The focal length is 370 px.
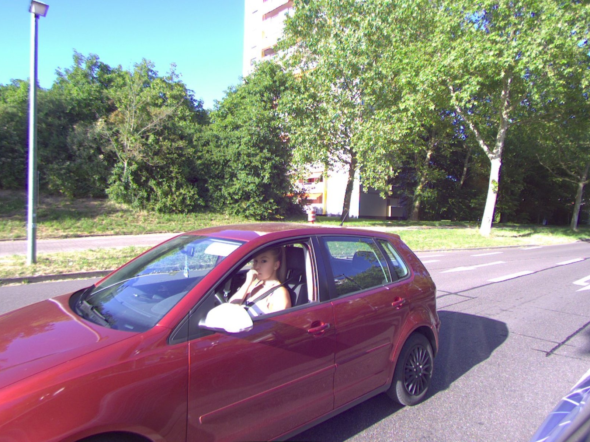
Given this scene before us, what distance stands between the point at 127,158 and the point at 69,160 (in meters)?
3.21

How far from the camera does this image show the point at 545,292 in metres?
7.90

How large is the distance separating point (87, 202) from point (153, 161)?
3849 millimetres

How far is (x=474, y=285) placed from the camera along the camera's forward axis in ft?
28.0

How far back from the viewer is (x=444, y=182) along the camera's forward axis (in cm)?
4241

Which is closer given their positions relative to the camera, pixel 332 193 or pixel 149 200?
pixel 149 200

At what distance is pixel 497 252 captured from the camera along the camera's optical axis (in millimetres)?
16476

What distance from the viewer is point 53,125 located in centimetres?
1968

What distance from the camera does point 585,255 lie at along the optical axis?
51.3 ft

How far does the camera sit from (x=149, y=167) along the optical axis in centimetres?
1997

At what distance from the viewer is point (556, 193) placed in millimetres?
47974

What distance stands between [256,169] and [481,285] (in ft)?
53.8

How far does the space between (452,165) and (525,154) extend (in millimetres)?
10136

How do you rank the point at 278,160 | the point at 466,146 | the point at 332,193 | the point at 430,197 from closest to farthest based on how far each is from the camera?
the point at 278,160 < the point at 430,197 < the point at 466,146 < the point at 332,193

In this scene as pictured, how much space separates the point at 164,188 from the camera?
65.1 feet

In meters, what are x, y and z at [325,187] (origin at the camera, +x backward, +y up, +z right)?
(-48.30, 4.27, 3.95)

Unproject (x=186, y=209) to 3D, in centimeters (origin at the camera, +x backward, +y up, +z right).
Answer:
(-2016, 64, -608)

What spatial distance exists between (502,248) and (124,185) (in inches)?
770

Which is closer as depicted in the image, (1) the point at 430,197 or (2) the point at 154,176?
(2) the point at 154,176

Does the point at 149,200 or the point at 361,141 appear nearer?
the point at 149,200

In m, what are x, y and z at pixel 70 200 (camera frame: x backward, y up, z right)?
(-17.83, 1.01, -11.25)

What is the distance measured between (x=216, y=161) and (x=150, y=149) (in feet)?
13.0

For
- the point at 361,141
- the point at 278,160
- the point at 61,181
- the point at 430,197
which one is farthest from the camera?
the point at 430,197
